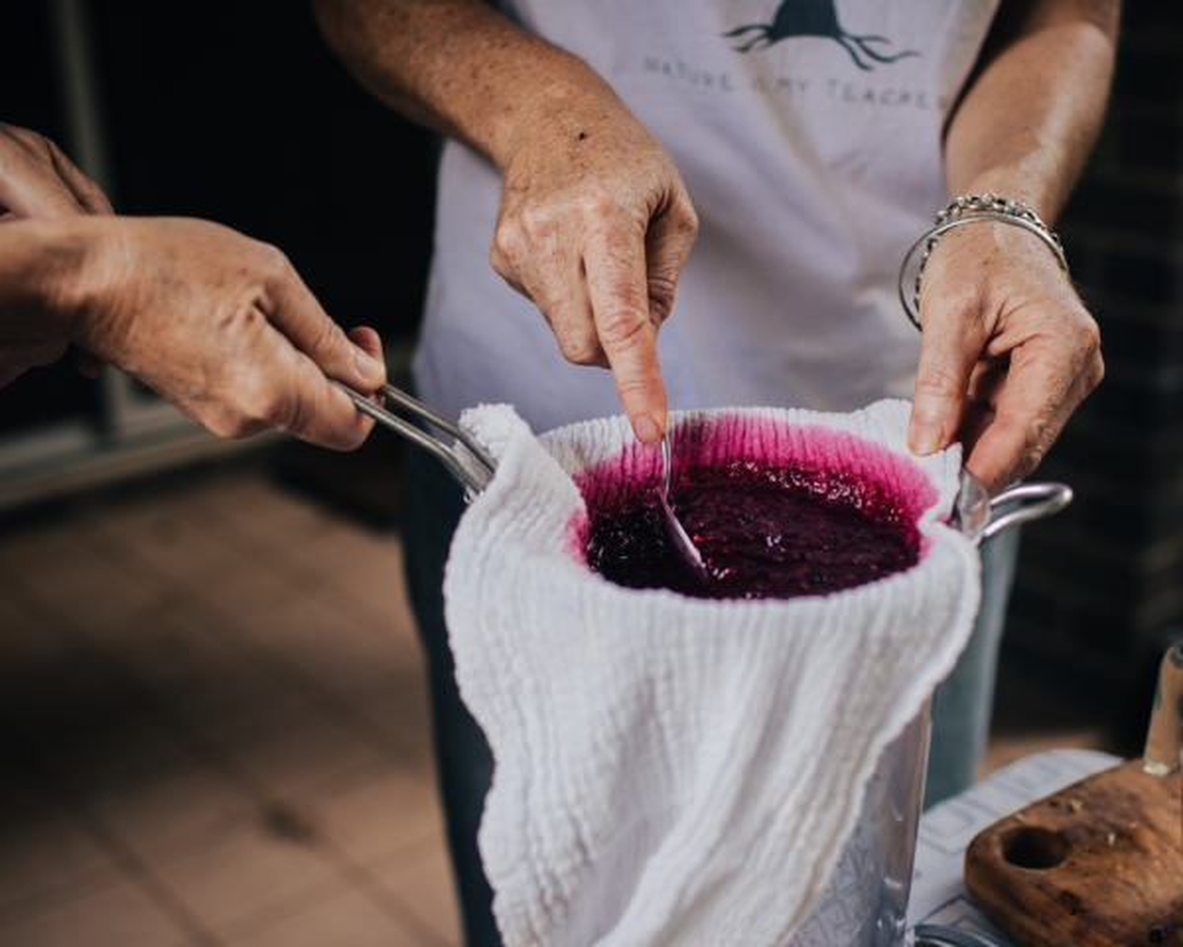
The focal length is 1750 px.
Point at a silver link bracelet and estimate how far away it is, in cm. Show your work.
Location: (973, 216)
Opposite edges: (900, 273), (1030, 208)
Size in pixels = √((1030 - 900)² + (273 - 208)²) = 145 px
Actual size ≈ 6.5 cm
Distance = focal length × actual size / size in pixels = 1750 × 6.5 / 145 = 78.4 cm
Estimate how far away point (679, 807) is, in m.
0.596
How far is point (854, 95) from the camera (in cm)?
89.6
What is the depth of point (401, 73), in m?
0.898
